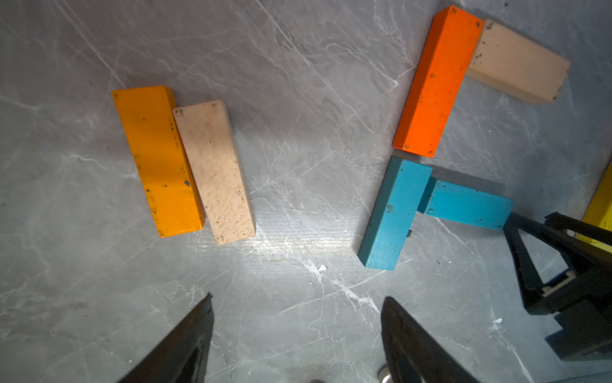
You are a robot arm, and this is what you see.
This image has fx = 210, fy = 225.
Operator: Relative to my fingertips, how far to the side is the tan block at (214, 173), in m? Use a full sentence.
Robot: The side-to-side move that centers the gripper on the tan block at (214, 173) is 0.056 m left.
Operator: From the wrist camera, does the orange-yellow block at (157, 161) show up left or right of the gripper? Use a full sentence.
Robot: From the hand's current position, the orange-yellow block at (157, 161) is to the left.
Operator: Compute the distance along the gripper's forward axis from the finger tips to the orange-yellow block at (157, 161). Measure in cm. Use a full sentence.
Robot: The gripper's remaining advance to be level with the orange-yellow block at (157, 161) is 6.2 cm.
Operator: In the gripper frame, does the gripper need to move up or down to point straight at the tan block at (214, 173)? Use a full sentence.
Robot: In the end effector's frame, pointing straight at the tan block at (214, 173) requires the gripper to move up.
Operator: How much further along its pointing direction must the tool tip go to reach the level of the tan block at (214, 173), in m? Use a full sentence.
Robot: Depth-wise, along the approach, the tan block at (214, 173) lies in front of the fingers by 0.067 m.
